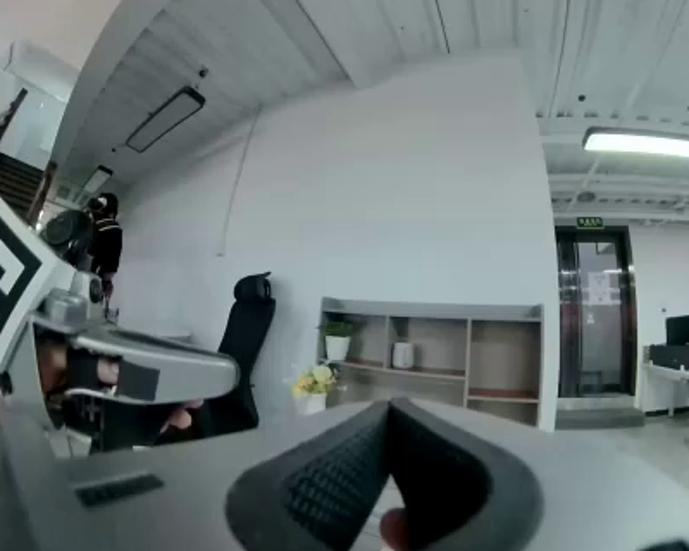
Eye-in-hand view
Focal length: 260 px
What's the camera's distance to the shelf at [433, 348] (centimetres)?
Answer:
98.7cm
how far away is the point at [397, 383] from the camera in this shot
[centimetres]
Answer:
102.7cm
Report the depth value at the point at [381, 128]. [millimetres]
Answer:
1326mm
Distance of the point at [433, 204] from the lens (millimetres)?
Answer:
1091mm
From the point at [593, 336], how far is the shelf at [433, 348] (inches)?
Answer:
128.2in
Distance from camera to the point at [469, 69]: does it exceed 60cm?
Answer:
Yes
